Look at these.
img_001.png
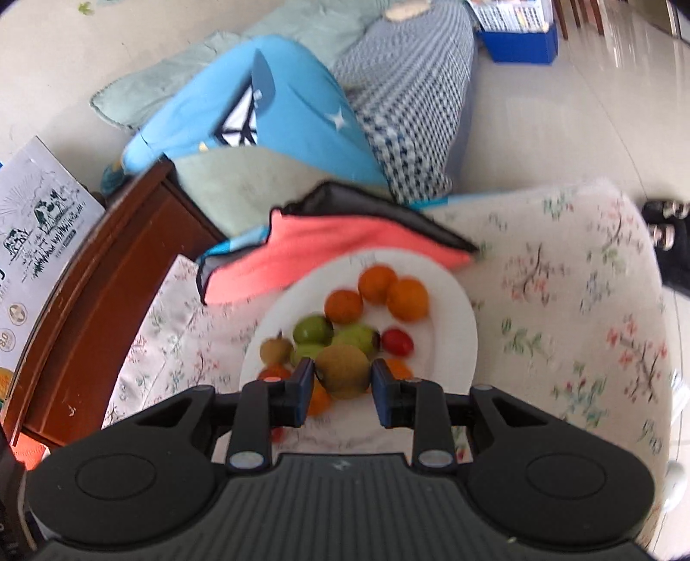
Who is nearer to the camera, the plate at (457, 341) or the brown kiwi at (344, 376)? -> brown kiwi
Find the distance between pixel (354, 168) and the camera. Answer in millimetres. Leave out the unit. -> 346
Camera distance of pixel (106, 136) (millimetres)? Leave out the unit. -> 586
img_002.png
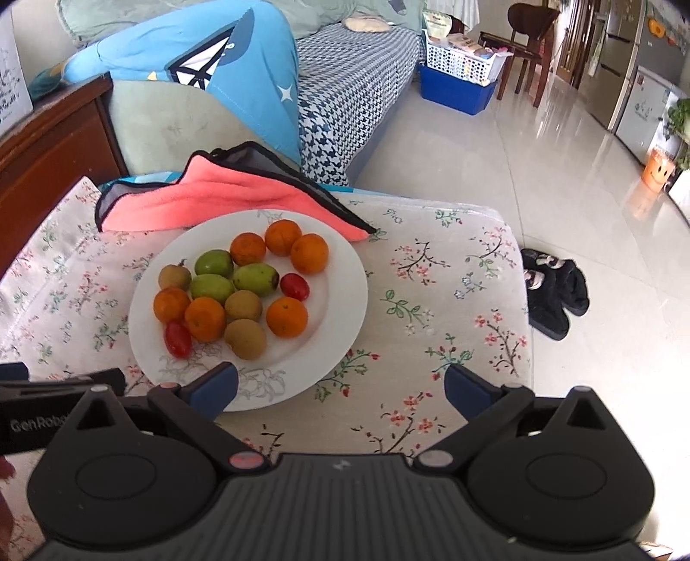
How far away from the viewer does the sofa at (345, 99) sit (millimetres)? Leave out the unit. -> 565
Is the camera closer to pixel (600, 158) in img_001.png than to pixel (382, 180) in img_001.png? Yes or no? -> no
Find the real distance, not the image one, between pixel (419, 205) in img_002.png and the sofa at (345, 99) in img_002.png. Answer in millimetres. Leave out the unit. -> 367
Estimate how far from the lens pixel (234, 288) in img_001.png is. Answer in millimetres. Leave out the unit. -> 369
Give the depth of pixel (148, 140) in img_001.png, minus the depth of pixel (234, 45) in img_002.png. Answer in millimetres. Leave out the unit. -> 138
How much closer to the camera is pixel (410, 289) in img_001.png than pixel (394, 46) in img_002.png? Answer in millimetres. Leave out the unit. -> 707
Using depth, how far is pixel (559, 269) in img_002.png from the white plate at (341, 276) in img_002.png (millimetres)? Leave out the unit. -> 615
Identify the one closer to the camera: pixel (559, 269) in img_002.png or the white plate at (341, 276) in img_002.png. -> white plate at (341, 276) in img_002.png
